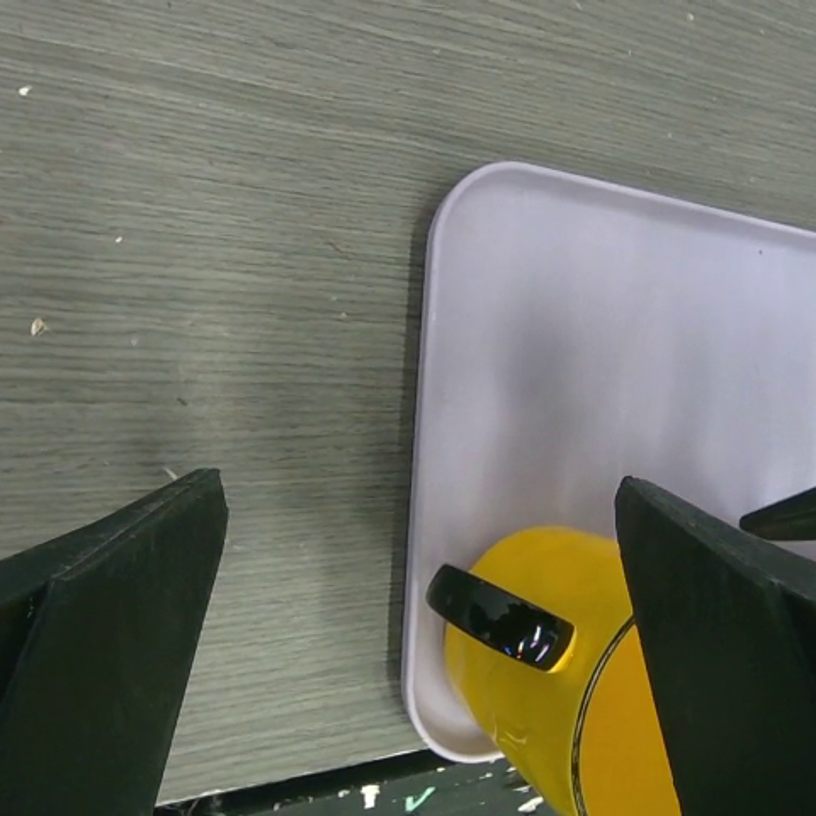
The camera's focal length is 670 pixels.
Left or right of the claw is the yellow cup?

right

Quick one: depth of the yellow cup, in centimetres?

17.4

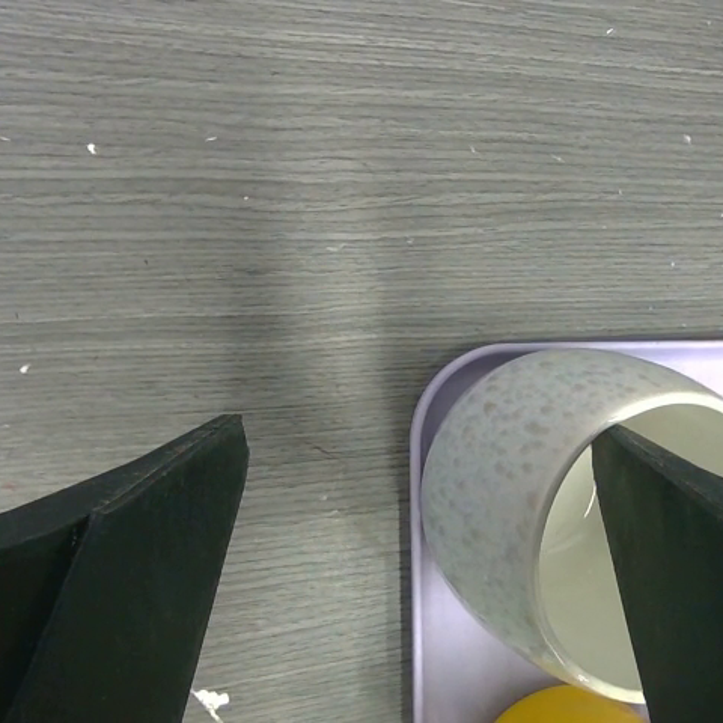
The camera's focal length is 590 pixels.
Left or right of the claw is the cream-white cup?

right

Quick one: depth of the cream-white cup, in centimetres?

13.8

